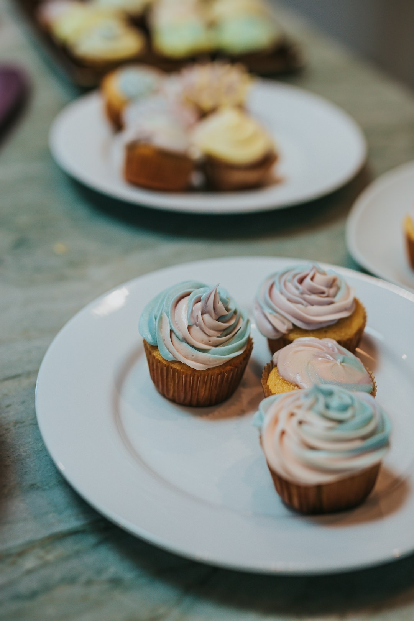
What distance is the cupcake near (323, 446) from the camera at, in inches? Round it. Around 19 inches.
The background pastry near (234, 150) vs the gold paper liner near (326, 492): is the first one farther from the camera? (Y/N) Y
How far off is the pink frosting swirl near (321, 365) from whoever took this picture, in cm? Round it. That's 55 centimeters.
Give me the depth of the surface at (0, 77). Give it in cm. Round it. 99 centimeters, roughly.
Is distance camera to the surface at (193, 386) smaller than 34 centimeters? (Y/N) N
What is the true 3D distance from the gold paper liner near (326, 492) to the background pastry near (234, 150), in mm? I'd say 380 millimeters.
